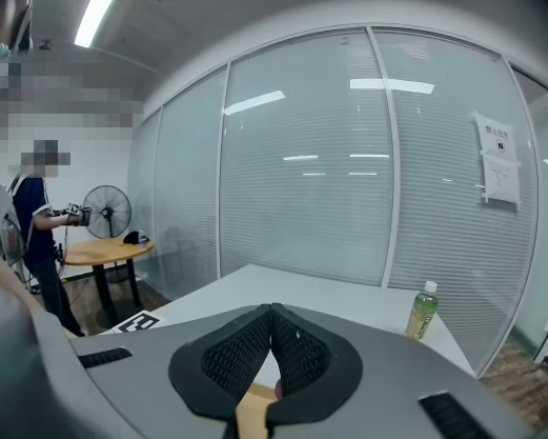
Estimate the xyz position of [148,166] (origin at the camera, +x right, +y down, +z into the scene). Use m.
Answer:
(-1.508, -0.657, 1.575)

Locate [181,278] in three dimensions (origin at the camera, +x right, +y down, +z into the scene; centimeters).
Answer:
(-92.7, 58.7, 138.7)

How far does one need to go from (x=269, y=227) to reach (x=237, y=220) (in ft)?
0.806

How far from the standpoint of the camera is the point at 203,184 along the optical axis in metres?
1.160

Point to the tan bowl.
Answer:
(255, 416)

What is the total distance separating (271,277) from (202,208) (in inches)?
30.02

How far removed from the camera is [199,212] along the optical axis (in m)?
1.192

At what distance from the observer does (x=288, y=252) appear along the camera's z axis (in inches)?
35.78

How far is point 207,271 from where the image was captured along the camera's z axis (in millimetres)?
1198

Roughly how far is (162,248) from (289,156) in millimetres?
1608

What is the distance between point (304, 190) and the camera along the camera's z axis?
0.857 meters

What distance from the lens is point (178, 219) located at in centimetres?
132.4

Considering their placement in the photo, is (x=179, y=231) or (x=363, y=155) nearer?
(x=363, y=155)

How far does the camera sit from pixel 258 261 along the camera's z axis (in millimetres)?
995

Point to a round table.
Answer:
[110,252]

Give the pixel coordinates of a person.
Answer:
(37, 224)

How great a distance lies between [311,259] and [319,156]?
0.564 metres

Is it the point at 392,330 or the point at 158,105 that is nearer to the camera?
the point at 392,330

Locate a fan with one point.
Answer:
(107, 214)

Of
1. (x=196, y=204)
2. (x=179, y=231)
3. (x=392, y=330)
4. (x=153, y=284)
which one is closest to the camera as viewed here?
(x=392, y=330)

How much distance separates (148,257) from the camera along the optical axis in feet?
5.566
